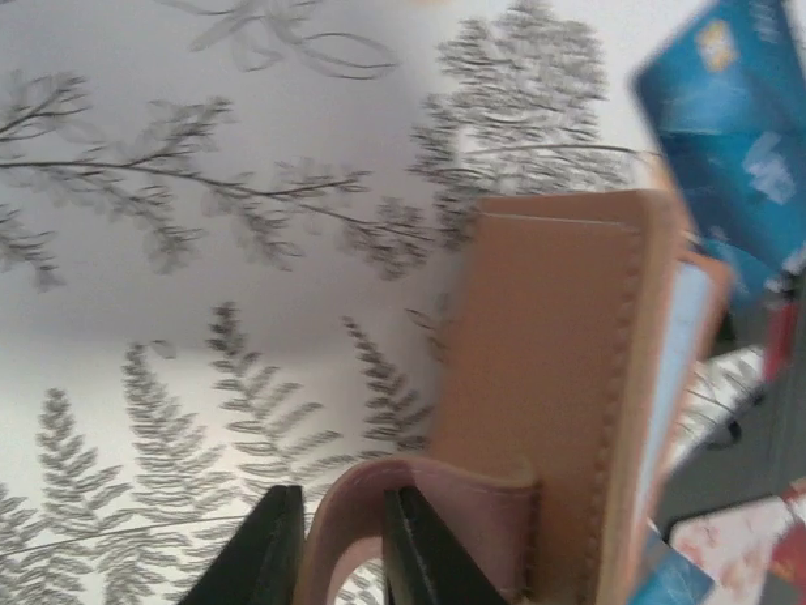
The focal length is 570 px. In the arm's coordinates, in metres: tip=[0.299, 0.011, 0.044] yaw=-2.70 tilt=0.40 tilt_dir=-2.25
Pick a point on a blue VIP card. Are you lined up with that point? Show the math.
Blue VIP card: at (723, 94)
Where the gripper would land: (346, 516)
Offset right in the picture: about 0.125 m
Offset up in the picture: about 0.073 m
Picture right, in the arm's axes = (cos(yaw), sin(yaw)) = (cos(-2.70), sin(-2.70)) = (-0.904, -0.427)
Picture up, in the arm's axes = (-sin(yaw), cos(yaw)) = (0.427, -0.904)
Move = offset right * picture right + offset up * picture up = 0.125 * (-0.904, -0.427) + 0.073 * (0.427, -0.904) = (-0.082, -0.119) m
Target = tip + move = (0.299, 0.011) + (-0.082, -0.119) = (0.217, -0.108) m
Distance to move = sqrt((-0.082)^2 + (-0.119)^2) = 0.145 m
Lined up (within 0.02 m)? 0.145 >= 0.02, so no
